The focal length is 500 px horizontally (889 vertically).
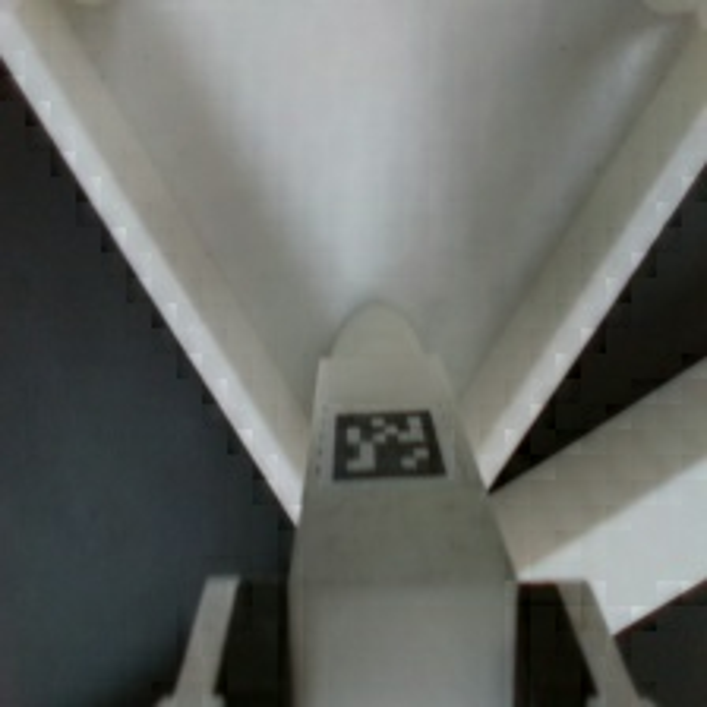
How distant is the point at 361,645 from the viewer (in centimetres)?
6.3

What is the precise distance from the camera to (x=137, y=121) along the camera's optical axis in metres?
0.144

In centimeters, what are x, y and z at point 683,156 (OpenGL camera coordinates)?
(8.0, 2.6, -12.3)

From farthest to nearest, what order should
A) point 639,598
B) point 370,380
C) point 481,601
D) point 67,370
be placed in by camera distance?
point 67,370 → point 639,598 → point 370,380 → point 481,601

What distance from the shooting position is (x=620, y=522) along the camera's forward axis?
137mm

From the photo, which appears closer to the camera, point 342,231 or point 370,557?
point 370,557

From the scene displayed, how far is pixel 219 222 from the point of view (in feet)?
0.489

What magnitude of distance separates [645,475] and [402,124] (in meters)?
0.089

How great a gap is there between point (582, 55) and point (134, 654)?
0.181 meters

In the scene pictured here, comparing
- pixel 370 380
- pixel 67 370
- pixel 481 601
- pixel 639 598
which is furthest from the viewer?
pixel 67 370

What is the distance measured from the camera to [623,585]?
139 mm

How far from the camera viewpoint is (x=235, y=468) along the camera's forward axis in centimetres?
16.6

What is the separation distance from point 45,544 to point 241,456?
0.070 m

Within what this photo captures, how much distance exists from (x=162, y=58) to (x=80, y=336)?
5.7cm

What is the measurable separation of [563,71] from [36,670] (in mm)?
207

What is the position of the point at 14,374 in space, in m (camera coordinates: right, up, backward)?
(-0.111, -0.005, -0.160)

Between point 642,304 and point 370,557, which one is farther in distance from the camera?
point 642,304

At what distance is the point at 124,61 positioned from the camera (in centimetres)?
14.2

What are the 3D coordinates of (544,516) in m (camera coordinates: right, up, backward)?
(0.055, -0.028, -0.149)

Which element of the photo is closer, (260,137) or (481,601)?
(481,601)

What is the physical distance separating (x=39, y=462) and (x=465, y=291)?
0.142 m

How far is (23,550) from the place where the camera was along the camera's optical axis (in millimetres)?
170

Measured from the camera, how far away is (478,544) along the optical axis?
67 mm
